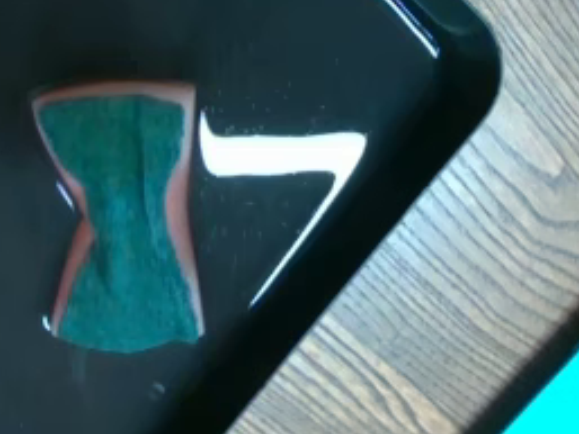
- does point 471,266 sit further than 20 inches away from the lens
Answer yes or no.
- No
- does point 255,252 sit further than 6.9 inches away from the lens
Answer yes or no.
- Yes
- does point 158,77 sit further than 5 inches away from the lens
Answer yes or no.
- Yes
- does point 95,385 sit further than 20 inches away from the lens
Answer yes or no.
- No
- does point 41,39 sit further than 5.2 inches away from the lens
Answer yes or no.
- Yes
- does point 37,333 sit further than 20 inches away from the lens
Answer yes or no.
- No
